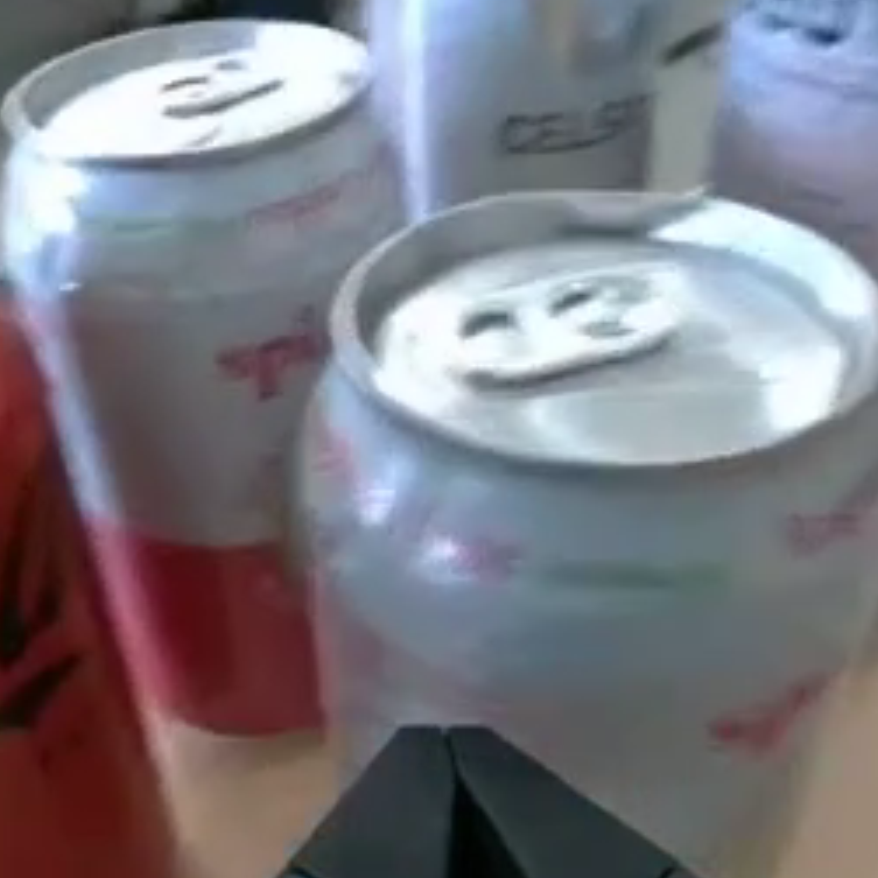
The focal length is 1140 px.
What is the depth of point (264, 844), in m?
0.214
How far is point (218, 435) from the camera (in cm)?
17.0
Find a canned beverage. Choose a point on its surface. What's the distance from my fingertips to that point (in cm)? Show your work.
Where the fingertips would meet: pixel (452, 782), depth ≈ 11.0 cm
Canned beverage: pixel (204, 194), depth ≈ 15.4 cm
Ahead = object depth − fingertip depth = 15.4 − 11.0 = 4.4 cm
Right of the fingertips ≈ -3.0 cm
Down from the fingertips ≈ -7.2 cm
Total distance = √(ahead² + right² + down²) = √(4.4² + (-3.0)² + (-7.2)²) = 9.0 cm
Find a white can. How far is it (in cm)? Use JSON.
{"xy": [599, 470], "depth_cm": 10.5}
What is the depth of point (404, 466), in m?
0.116
